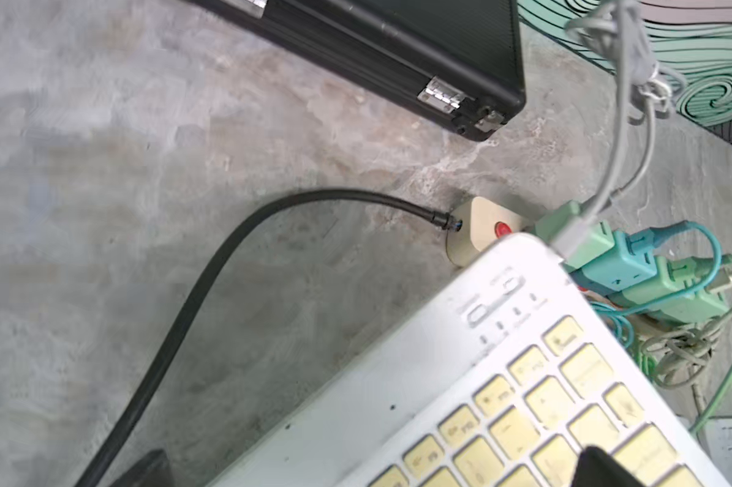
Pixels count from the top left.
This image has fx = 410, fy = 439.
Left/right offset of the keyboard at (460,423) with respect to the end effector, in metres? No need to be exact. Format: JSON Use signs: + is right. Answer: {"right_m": 0.03}
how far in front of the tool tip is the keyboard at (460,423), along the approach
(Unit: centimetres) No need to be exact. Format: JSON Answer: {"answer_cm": 4}
